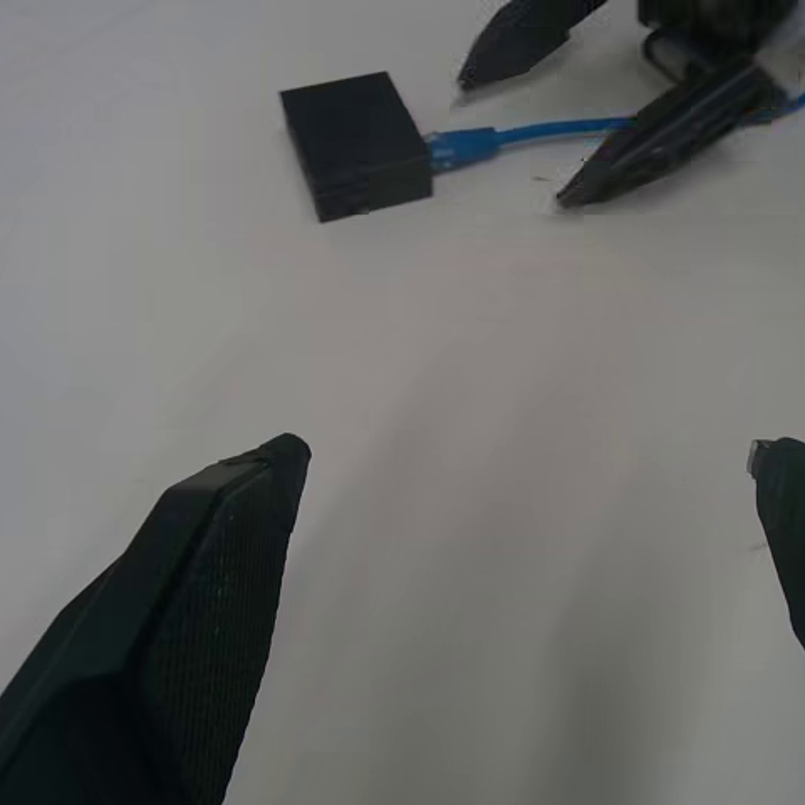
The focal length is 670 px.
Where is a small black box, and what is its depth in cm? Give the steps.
Pixel: (363, 150)
Edge pixels: (300, 157), (416, 129)
Span in pixels = sqrt((416 - 300)**2 + (157 - 129)**2) = 119 px
True span ~ 4.2 cm
Depth = focal length * true span / span in pixels = 670 * 4.2 / 119 = 23.6 cm
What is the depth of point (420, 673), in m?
0.146
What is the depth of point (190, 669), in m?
0.064
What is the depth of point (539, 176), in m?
0.248
